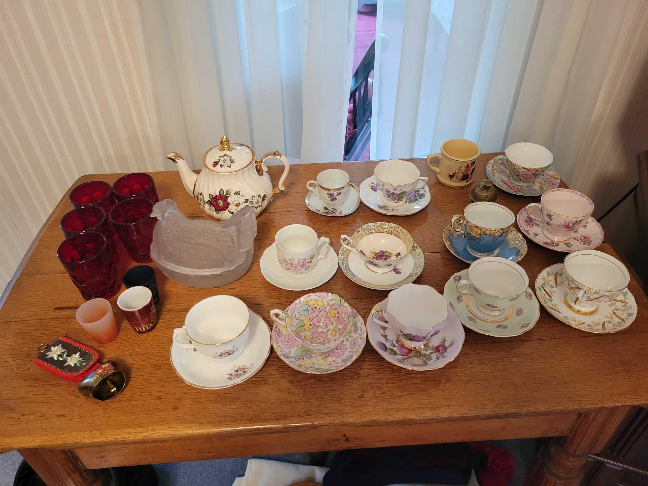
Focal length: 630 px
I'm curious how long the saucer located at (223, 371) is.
13.9 cm

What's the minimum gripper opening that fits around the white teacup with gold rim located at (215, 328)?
10.0 cm

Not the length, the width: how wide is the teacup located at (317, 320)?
9.2 cm

